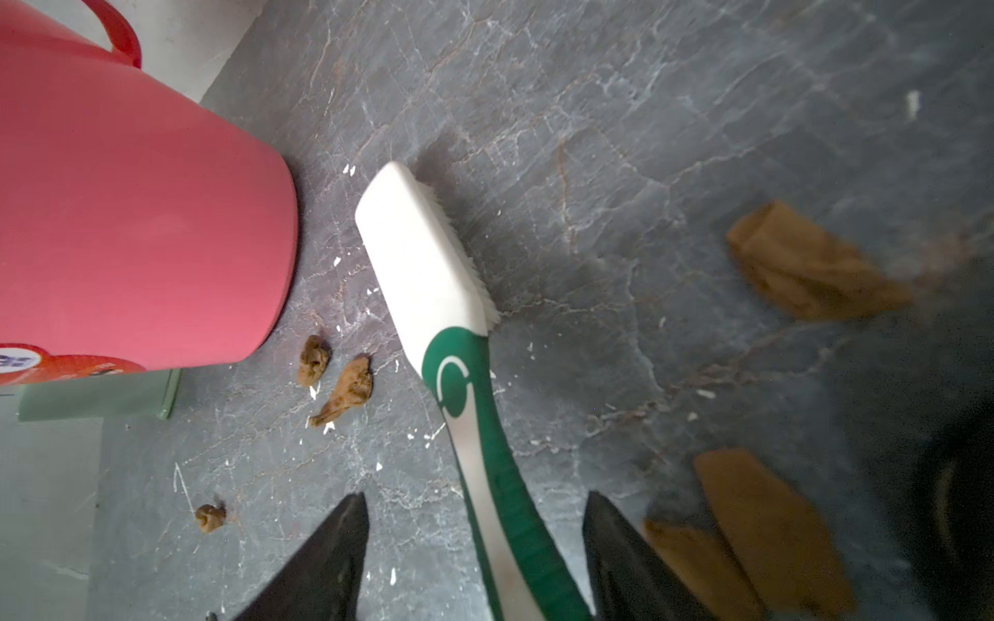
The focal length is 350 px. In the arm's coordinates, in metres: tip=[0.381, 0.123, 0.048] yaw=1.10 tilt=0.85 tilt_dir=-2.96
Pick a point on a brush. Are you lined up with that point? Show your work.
Brush: at (425, 253)
Spot straight below the gripper: (540, 477)
Error right in the picture ≈ -0.030 m
Error up in the picture ≈ 0.076 m
Picture right, in the arm's axes = (cos(yaw), sin(yaw)) = (cos(1.10), sin(1.10)) = (0.454, 0.891)
Picture up, in the arm's axes = (-sin(yaw), cos(yaw)) = (-0.891, 0.454)
Move = error right × picture right + error up × picture up = -0.030 × (0.454, 0.891) + 0.076 × (-0.891, 0.454) = (-0.081, 0.008) m
Goal = tip + move = (0.381, 0.123) + (-0.081, 0.008) = (0.300, 0.131) m
Distance to move = √((-0.081)² + 0.008²) = 0.081 m
Lined up (within 0.02 m)? 0.081 ≥ 0.02, so no
